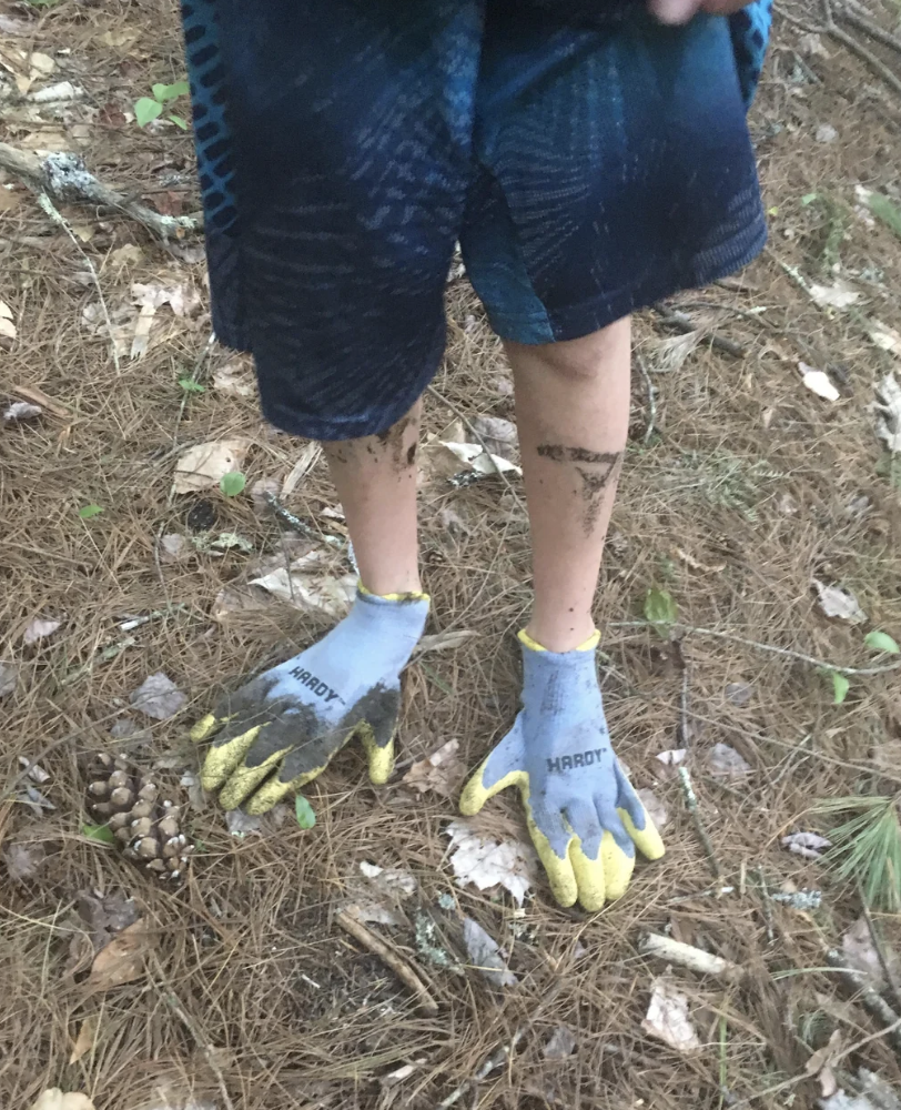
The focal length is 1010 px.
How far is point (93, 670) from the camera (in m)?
0.87
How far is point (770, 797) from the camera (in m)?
0.88
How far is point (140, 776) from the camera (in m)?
0.82
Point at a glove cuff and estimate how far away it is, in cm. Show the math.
Pixel: (542, 648)
Opposite edges: (519, 642), (598, 643)
Span in pixels = √((598 - 519)² + (643 - 642)²) = 79 px
Physical span ≈ 6.5 cm
Depth = focal length · physical span / span in pixels = 1010 · 6.5 / 79 = 83.1 cm
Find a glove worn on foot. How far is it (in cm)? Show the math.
Pixel: (569, 779)
Opposite edges: (523, 633), (600, 906)
Span in pixels = √((600 - 523)² + (906 - 633)²) = 284 px
Physical span ≈ 23.3 cm
Depth = focal length · physical span / span in pixels = 1010 · 23.3 / 284 = 82.9 cm
